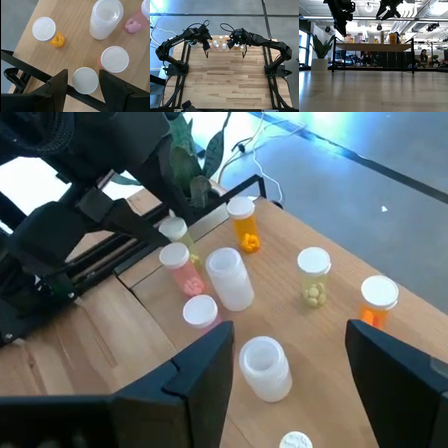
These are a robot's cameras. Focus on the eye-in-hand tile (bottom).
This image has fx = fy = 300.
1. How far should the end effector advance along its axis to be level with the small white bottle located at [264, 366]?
Still 7.4 centimetres.
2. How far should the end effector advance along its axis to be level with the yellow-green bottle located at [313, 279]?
Still 14.0 centimetres.
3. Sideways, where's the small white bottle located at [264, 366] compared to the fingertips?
My estimate is 1.2 centimetres left.
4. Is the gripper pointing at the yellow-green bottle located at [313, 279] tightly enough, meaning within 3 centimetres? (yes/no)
no
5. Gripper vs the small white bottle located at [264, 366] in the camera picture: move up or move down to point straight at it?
It has to go down to point at the small white bottle located at [264, 366].
